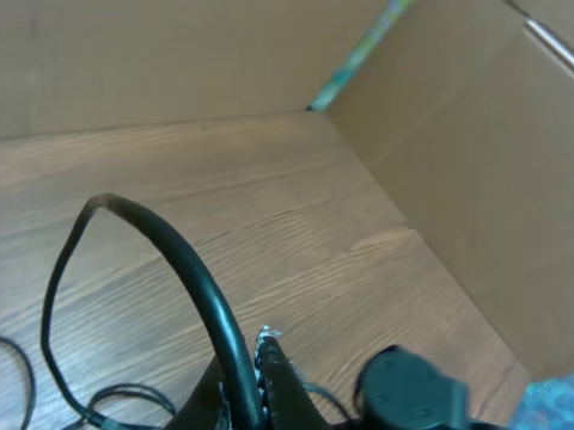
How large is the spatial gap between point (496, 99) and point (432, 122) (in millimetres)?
134

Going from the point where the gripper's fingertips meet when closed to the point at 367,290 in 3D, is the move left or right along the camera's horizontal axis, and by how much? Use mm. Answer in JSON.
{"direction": "right", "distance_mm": 163}

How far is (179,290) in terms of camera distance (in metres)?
0.559

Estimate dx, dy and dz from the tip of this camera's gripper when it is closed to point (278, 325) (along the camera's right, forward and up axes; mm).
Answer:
(-7, 520, -141)

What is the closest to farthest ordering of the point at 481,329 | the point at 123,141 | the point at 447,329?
the point at 123,141
the point at 447,329
the point at 481,329

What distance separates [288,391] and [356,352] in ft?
2.126

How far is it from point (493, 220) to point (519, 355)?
0.308 m

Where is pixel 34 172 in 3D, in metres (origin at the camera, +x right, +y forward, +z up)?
(-0.373, 0.542, 0.063)

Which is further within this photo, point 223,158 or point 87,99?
point 223,158

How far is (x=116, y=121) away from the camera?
660 millimetres

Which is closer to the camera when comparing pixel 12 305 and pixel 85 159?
pixel 12 305

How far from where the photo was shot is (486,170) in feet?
2.781

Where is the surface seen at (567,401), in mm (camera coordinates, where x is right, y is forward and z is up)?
(598, 876, -401)

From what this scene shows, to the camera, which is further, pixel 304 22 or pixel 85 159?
pixel 304 22

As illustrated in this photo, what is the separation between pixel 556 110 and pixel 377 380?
2.315 ft

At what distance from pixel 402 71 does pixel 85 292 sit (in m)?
0.806

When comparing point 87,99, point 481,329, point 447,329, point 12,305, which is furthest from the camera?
point 481,329

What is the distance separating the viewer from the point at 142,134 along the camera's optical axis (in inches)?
27.36

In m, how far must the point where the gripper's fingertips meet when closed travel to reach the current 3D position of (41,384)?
0.436

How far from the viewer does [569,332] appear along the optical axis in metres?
0.819

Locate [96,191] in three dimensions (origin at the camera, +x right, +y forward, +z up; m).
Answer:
(-0.295, 0.578, 0.036)

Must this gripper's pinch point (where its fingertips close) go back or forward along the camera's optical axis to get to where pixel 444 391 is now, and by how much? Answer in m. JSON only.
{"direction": "forward", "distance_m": 0.174}

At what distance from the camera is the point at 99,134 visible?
64.4 centimetres

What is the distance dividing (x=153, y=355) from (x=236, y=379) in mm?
474

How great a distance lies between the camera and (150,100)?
26.32 inches

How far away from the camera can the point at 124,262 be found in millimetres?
539

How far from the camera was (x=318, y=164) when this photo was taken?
934mm
